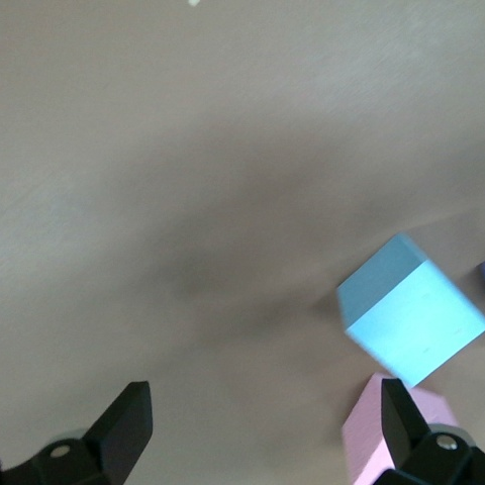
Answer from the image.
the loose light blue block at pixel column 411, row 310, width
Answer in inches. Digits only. 3.1
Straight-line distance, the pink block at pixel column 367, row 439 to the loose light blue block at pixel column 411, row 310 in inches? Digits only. 4.3
